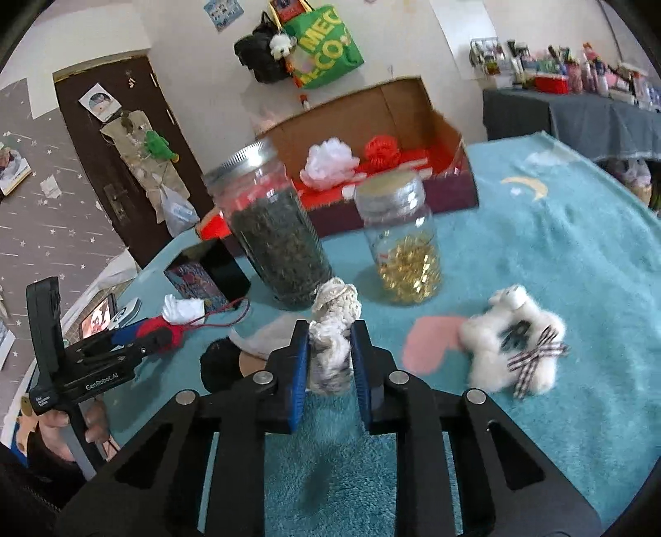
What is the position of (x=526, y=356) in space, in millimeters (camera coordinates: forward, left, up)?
(86, -92, -43)

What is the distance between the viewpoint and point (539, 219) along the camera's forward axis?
0.16 meters

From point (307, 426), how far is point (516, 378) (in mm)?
111

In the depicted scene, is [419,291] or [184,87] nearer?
[419,291]

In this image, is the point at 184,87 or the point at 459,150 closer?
the point at 459,150

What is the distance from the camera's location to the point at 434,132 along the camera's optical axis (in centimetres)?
38.7

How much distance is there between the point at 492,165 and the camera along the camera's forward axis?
278mm

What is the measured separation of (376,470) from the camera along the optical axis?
0.09m

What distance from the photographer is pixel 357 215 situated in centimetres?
25.4

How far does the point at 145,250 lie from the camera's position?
1179mm

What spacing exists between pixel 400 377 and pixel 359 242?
0.19m

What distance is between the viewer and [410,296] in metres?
0.16

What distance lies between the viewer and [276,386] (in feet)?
0.25

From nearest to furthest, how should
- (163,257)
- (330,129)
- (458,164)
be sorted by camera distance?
(458,164)
(330,129)
(163,257)

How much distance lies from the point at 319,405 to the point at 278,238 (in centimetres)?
11.1

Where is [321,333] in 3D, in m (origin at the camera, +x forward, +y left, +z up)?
(0.116, 0.003, -0.033)

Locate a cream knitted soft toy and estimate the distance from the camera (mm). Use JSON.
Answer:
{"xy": [332, 330], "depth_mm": 119}

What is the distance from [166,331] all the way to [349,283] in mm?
184

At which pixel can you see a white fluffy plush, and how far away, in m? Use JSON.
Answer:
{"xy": [512, 343], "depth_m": 0.098}
